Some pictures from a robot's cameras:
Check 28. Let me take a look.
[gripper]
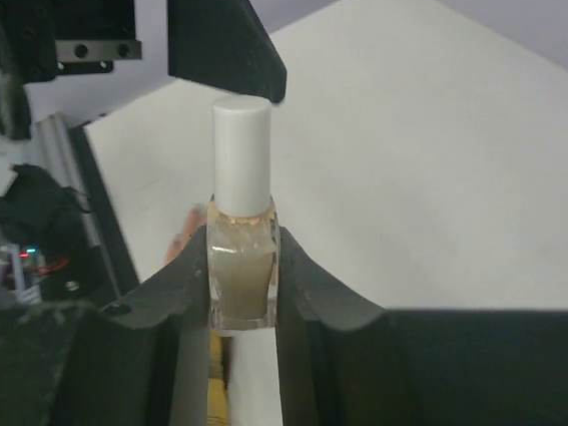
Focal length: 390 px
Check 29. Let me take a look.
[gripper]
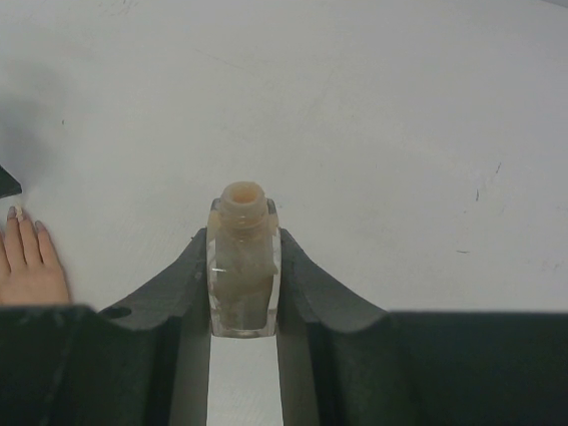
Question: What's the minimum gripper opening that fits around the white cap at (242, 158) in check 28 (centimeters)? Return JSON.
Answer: {"answer_cm": 1.5}

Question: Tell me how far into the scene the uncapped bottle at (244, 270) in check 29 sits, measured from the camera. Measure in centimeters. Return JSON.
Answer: {"answer_cm": 10.8}

